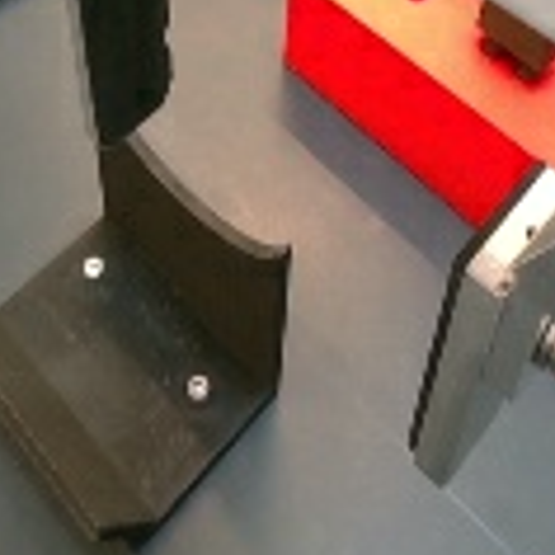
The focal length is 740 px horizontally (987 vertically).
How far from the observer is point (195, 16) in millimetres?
485

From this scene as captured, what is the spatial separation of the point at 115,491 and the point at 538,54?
0.254 meters

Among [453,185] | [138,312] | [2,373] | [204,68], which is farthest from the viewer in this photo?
[204,68]

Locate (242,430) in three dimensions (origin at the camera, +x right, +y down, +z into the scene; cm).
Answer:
(-1.6, 5.2, 32.7)

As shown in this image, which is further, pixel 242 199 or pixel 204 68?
pixel 204 68

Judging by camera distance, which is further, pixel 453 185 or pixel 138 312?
pixel 453 185

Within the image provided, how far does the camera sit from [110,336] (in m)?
0.345

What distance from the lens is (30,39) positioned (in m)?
0.464

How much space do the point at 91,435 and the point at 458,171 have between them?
21.6 centimetres

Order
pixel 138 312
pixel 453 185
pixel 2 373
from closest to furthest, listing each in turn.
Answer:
pixel 2 373 → pixel 138 312 → pixel 453 185

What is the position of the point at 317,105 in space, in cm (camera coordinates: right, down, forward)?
(2.3, -7.5, 44.7)

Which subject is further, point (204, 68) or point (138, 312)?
point (204, 68)

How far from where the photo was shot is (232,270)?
0.315 metres

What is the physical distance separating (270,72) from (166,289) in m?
0.147

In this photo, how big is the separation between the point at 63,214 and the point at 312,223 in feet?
0.438

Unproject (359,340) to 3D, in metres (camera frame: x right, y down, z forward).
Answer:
(0.040, 0.024, 0.362)

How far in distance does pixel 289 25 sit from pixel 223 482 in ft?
0.732

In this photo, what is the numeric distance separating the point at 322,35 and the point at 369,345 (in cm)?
14.7

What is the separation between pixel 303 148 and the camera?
1.408 ft

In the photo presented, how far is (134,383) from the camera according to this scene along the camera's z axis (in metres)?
0.333

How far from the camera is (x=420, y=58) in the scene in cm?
39.2

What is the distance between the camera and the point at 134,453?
1.033 feet

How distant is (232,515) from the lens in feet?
1.019
